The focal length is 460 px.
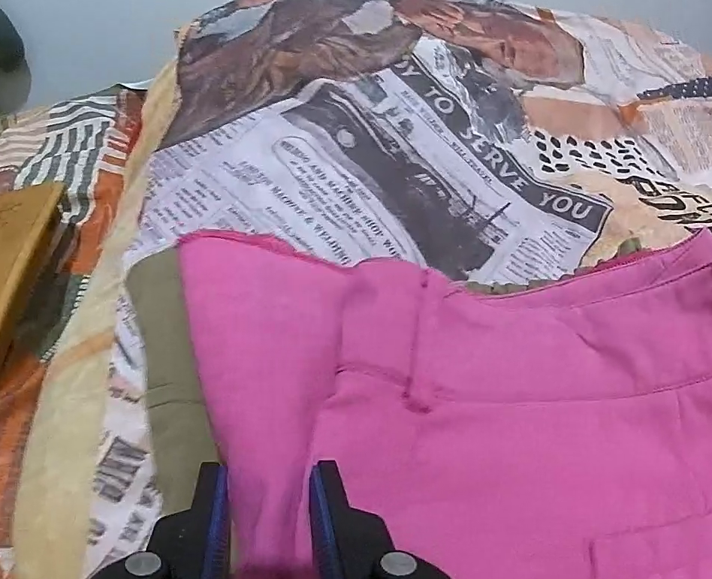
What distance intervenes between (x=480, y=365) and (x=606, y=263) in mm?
92

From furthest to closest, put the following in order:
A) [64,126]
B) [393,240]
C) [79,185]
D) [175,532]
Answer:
[64,126]
[79,185]
[393,240]
[175,532]

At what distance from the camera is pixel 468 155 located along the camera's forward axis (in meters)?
0.331

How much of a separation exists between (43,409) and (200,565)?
0.175m

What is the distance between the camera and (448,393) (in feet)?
0.456

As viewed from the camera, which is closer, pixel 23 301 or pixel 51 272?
pixel 23 301

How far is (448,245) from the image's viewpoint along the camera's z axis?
0.915ft

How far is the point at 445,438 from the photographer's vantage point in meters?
0.130

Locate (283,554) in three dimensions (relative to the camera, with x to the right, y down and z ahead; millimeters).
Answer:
(-16, 67, 102)

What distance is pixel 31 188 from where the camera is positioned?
1.165 ft

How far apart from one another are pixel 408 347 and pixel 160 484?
3.73 inches

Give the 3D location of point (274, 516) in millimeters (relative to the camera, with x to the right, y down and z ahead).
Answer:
(-20, 58, 107)

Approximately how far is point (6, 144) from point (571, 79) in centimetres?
68.4

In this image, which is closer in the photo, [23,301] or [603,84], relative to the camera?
[23,301]

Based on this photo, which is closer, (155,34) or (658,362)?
(658,362)

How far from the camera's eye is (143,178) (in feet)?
1.011

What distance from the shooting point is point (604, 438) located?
0.131 meters

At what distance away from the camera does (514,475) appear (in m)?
0.123

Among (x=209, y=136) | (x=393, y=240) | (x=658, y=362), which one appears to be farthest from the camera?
(x=209, y=136)

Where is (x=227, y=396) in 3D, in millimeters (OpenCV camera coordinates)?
(-36, 31, 126)

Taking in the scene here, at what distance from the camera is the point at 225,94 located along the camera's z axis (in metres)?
0.332

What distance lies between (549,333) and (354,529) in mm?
109

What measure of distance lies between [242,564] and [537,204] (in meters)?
0.299
